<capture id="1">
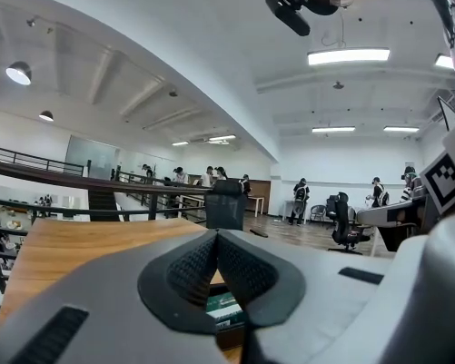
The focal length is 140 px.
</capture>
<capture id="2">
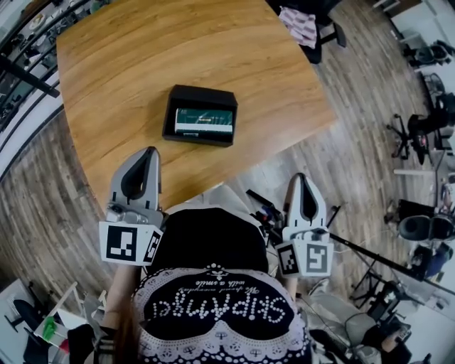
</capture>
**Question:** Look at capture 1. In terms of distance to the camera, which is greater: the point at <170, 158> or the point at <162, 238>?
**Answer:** point at <170, 158>

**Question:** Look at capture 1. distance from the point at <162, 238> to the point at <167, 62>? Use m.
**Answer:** 1.50

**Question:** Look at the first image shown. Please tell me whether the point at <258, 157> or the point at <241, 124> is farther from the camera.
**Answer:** point at <258, 157>

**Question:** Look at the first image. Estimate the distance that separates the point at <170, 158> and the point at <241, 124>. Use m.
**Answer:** 4.02

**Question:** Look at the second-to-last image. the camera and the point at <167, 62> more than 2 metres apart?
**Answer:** no

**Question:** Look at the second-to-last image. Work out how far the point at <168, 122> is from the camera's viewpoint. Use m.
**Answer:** 4.77

